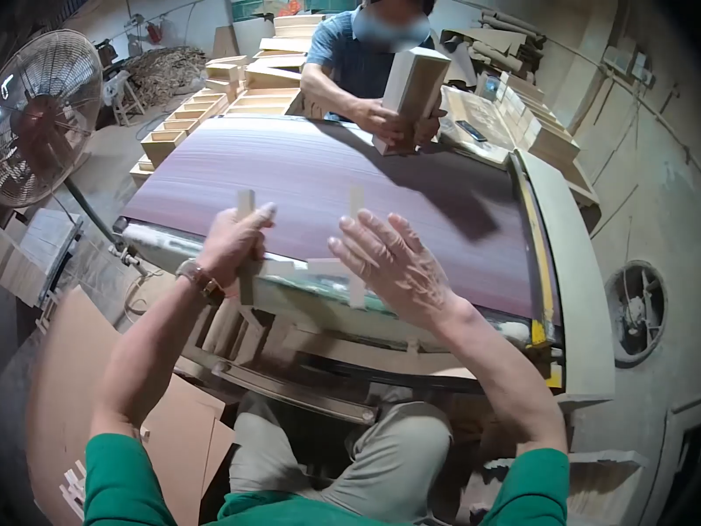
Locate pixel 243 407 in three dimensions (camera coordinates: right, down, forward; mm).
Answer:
(-283, 388, 607)

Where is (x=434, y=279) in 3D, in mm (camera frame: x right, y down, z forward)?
(96, 18, 297)

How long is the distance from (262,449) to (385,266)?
511mm

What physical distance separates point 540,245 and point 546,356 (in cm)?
23.3

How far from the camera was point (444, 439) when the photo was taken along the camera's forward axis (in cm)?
29.5

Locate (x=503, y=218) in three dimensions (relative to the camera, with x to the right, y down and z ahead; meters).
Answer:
(0.364, -0.107, 0.562)

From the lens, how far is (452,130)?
3.386 feet

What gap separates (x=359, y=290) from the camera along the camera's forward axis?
332 mm

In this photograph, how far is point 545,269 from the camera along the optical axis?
44.6 centimetres

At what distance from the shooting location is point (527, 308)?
0.446 m

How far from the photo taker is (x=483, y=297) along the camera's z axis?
457mm

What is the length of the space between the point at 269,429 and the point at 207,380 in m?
0.576

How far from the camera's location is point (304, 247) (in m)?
0.500

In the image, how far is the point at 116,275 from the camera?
3.645 ft

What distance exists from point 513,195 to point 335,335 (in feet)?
1.927

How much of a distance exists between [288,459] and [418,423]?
367 mm

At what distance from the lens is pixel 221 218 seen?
308mm

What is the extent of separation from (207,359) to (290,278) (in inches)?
19.59
